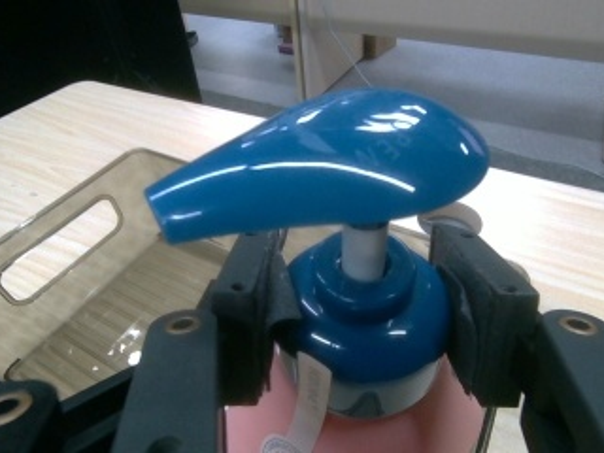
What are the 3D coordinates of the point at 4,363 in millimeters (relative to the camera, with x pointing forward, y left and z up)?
(254, 180, -83)

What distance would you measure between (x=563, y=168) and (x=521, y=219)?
128.9 cm

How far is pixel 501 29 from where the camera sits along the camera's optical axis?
4.228 ft

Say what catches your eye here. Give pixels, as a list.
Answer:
- pump bottle [361, 312]

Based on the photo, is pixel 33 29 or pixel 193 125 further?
pixel 33 29

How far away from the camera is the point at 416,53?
214.2 cm

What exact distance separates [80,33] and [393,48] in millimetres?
1570

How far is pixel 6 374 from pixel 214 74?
7.110ft

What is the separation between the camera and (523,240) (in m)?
0.29

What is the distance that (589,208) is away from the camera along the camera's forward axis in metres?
0.31

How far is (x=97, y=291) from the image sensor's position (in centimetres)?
29.6

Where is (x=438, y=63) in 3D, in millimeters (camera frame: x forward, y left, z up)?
(2032, -690, 822)

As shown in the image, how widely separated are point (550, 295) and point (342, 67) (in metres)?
1.84

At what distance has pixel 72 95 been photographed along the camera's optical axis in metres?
0.56

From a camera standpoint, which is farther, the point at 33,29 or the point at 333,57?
the point at 333,57

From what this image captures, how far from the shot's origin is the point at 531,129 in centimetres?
154.4

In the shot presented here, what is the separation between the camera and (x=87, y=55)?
50.37 inches

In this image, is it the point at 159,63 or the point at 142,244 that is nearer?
the point at 142,244
